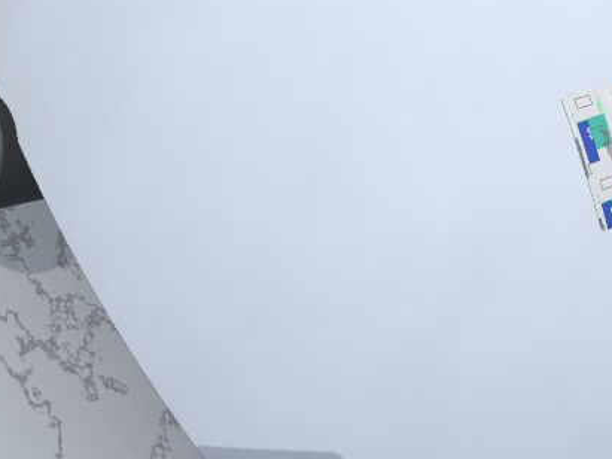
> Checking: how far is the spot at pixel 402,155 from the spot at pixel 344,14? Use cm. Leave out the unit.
9
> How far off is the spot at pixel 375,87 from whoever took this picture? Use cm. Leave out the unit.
27
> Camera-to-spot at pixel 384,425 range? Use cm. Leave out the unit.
30
